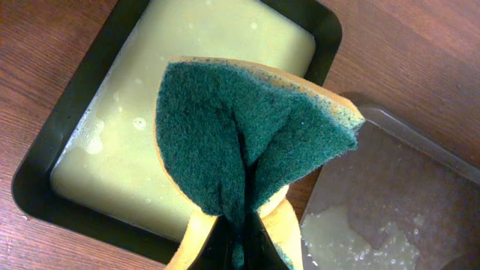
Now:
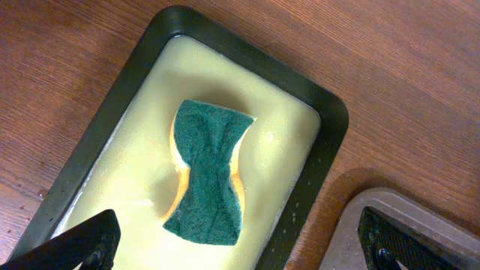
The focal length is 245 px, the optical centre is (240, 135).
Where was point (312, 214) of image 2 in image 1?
hidden
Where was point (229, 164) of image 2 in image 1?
hidden
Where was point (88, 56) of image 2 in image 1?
out of view
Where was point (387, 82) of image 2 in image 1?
[373, 15]
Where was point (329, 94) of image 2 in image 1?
[324, 9]
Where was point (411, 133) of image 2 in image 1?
[395, 62]
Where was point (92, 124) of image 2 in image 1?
[107, 25]
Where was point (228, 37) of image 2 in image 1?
out of view
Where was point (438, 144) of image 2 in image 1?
[419, 73]
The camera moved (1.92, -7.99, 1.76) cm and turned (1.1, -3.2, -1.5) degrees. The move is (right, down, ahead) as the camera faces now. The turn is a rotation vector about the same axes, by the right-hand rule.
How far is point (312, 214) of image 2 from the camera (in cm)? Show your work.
In image 1: hidden, so can't triangulate
Depth by eye ≈ 25.3 cm
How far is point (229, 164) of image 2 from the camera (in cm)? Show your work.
In image 1: hidden, so can't triangulate
Depth by eye ≈ 20.9 cm
